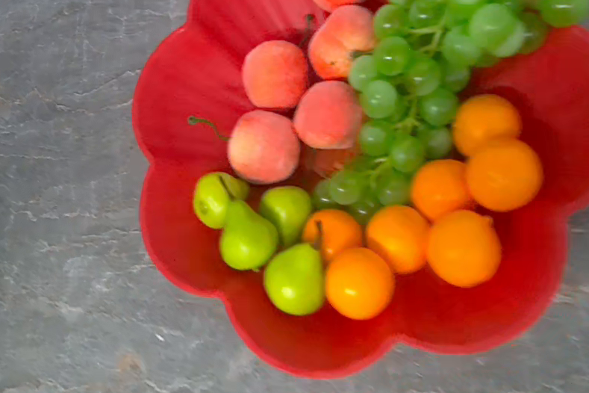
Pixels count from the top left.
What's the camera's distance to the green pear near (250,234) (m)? 0.262 metres
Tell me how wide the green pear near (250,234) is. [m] 0.029 metres
